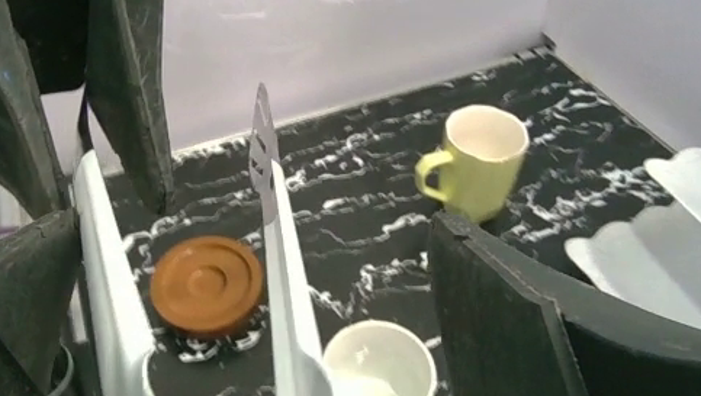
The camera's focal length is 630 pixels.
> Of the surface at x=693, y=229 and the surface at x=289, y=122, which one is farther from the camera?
The surface at x=289, y=122.
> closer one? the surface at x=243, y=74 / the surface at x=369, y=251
The surface at x=369, y=251.
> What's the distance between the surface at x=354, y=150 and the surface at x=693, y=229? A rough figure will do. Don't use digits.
Fifteen inches.
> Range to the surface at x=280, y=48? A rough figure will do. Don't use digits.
Thirty-one inches.
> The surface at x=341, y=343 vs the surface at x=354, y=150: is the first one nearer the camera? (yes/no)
Yes.
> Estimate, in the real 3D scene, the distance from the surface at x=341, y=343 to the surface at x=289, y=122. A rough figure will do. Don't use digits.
Fifteen inches.
